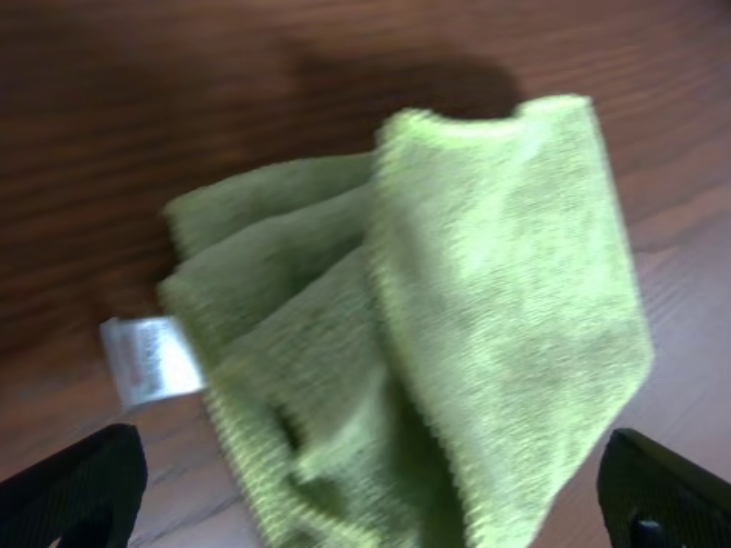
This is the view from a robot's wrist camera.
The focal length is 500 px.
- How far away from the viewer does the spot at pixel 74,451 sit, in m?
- 0.078 m.
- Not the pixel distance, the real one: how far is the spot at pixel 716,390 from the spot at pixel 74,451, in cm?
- Around 33.0 cm, point to point.
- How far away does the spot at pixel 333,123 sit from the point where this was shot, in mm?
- Roughly 169 mm.
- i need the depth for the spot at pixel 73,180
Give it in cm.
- Roughly 12.9 cm.
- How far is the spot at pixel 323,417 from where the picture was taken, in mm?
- Roughly 106 mm.
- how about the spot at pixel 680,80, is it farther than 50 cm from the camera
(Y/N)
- N.
